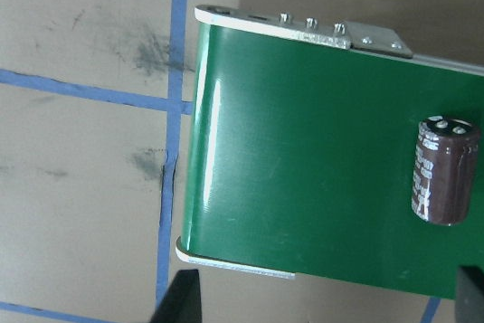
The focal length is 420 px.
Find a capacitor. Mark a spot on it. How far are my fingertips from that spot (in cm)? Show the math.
Where the fingertips would meet: at (324, 277), depth ≈ 16.0 cm
Capacitor: at (447, 143), depth ≈ 20.9 cm
Forward = object depth - fingertip depth = 20.9 - 16.0 = 4.9 cm
Right of the fingertips ≈ 6.5 cm
Down from the fingertips ≈ -4.9 cm
Distance = √(forward² + right² + down²) = √(4.9² + 6.5² + (-4.9)²) = 9.5 cm
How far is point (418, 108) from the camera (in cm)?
22.9
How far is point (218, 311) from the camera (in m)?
0.387
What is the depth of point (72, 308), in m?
0.395
